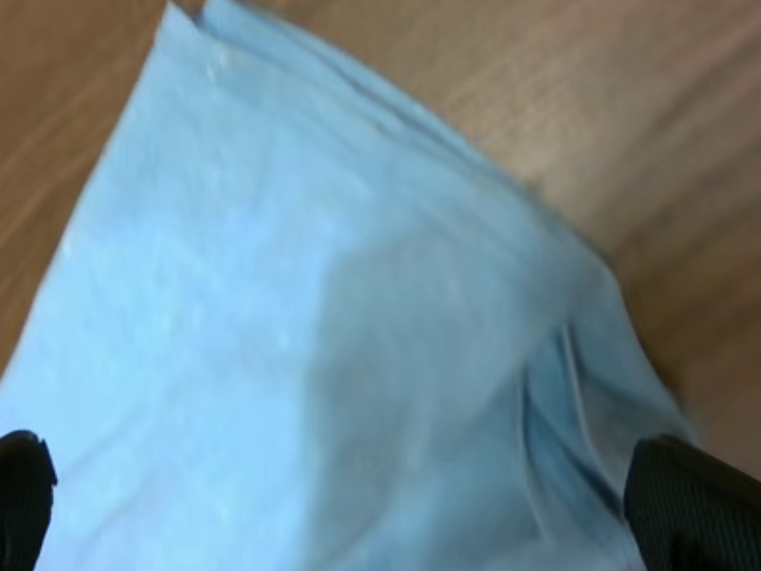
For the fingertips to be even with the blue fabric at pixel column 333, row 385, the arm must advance 8 centimeters.
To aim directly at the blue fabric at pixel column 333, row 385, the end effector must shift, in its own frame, down.
